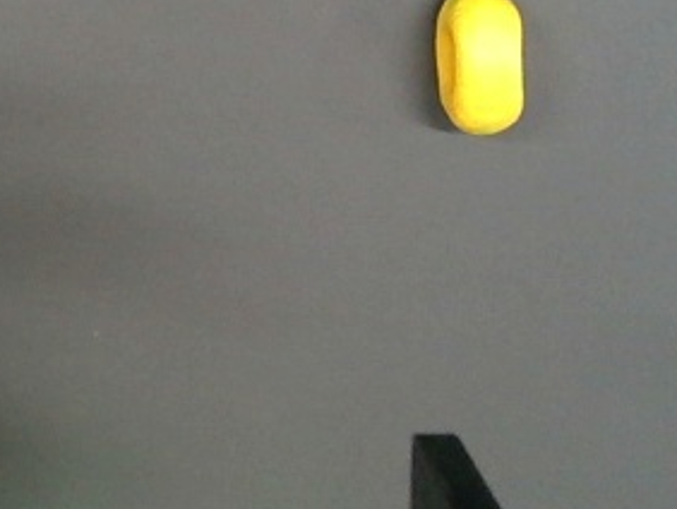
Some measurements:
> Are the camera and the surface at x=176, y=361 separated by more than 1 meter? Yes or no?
no
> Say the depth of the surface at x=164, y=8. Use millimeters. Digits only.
514
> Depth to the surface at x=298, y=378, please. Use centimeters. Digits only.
62.3
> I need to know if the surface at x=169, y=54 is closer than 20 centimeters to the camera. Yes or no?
no
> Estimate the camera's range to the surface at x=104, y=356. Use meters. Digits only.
0.603
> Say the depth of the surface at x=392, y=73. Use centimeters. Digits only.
54.4
